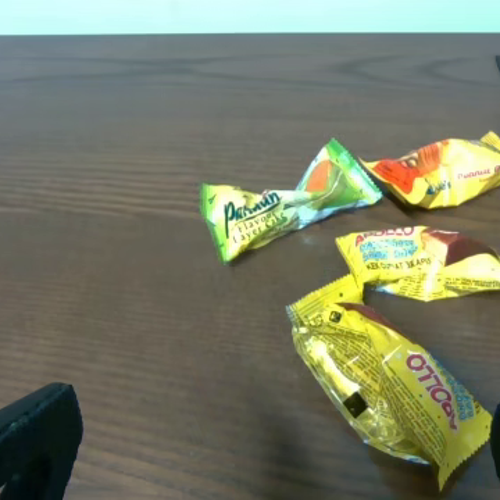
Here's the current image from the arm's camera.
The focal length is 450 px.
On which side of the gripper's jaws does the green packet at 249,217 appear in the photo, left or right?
left
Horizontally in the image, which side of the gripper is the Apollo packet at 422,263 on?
right
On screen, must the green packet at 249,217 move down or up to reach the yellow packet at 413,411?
down
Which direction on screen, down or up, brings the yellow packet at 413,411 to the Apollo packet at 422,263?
up
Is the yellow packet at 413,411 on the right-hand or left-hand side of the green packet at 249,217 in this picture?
right
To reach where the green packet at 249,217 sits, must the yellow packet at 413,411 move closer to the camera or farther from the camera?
farther
